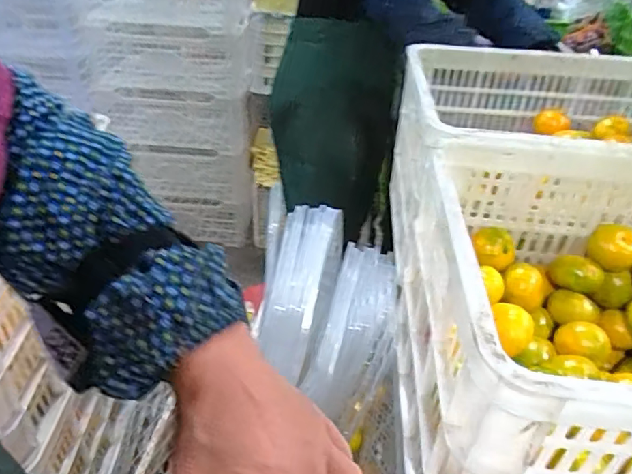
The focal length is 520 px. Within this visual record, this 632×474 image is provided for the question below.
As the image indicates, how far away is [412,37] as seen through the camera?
1.218 meters

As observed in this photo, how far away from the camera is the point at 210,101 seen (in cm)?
196.3

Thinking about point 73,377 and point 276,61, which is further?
point 276,61

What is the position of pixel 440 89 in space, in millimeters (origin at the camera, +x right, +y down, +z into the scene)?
(258, -305, 1096)

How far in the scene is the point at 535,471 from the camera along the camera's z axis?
17.00 inches

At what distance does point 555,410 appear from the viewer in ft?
1.216

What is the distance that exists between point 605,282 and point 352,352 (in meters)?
0.365

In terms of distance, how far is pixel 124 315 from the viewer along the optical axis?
294 mm

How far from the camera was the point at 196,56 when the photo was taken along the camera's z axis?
1.976 meters

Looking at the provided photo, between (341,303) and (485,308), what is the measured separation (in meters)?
0.419

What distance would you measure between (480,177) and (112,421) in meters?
0.886

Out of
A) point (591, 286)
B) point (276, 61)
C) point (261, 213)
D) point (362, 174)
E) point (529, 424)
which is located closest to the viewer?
point (529, 424)

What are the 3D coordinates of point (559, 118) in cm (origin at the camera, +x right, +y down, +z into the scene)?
(49.8, -24.2, 108.2)

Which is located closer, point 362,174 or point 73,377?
point 73,377

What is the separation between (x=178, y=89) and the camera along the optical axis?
6.560 feet

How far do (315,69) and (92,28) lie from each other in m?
1.023

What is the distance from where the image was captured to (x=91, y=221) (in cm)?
31.8

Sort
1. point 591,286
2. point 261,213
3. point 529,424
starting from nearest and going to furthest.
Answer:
point 529,424
point 591,286
point 261,213

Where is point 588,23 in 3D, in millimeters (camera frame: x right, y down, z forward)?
(865, -676, 1691)

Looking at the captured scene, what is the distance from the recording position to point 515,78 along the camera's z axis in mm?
1048

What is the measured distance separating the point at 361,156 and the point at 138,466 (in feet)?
3.038

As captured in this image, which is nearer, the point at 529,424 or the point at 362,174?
the point at 529,424

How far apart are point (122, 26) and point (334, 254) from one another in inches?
52.58
